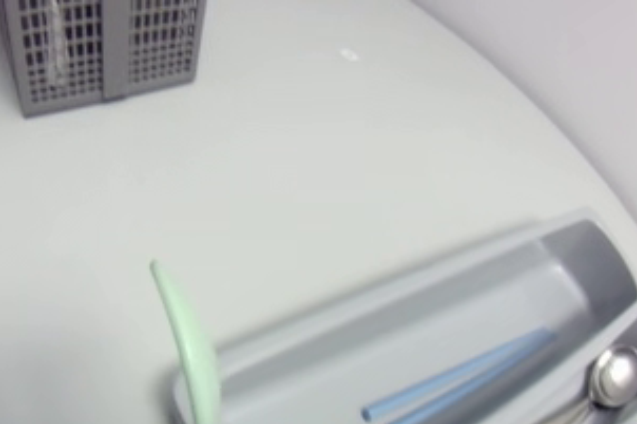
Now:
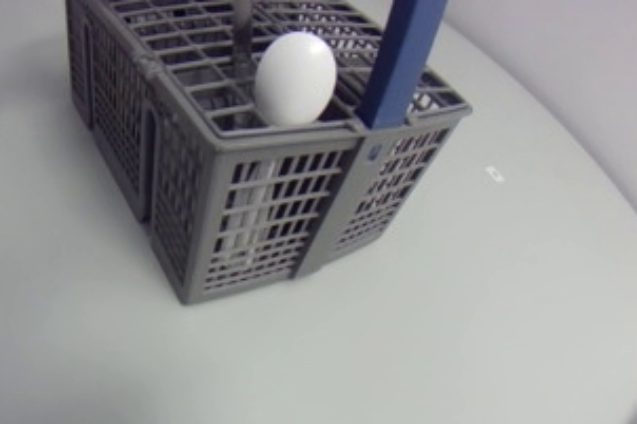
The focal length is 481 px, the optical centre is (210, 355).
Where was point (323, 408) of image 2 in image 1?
[108, 170]
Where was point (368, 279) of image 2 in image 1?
[176, 104]
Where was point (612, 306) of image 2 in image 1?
[474, 154]
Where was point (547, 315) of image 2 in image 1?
[372, 141]
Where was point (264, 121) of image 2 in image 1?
out of view
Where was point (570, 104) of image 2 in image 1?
[470, 22]
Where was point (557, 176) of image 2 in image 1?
[433, 66]
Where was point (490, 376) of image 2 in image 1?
[283, 166]
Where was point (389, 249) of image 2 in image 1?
[204, 89]
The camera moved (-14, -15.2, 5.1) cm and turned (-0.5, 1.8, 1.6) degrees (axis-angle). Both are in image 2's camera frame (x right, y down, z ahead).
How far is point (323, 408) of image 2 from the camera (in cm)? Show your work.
Match in image 1: (108, 170)
Lens distortion: too large to triangulate
Estimated depth ≈ 24.4 cm
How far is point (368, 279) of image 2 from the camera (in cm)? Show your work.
Match in image 1: (176, 104)
Lens distortion: too large to triangulate
Estimated depth ≈ 28.4 cm
